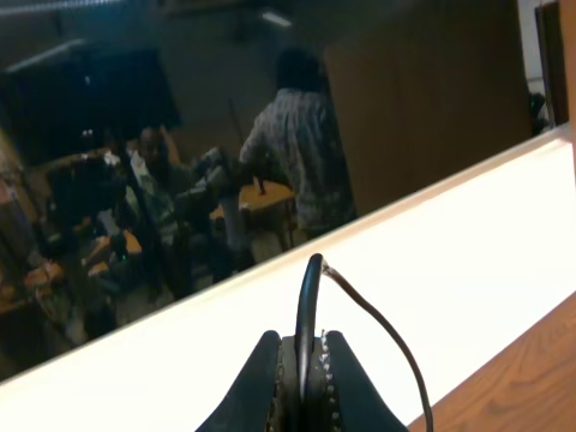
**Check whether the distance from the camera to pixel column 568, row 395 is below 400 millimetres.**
nope

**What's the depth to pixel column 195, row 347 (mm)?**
501 millimetres

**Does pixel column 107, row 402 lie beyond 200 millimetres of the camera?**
yep

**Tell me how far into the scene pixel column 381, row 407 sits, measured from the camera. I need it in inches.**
2.4 inches

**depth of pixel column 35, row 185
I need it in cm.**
45.8 centimetres

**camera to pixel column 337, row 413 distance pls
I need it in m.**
0.063 metres

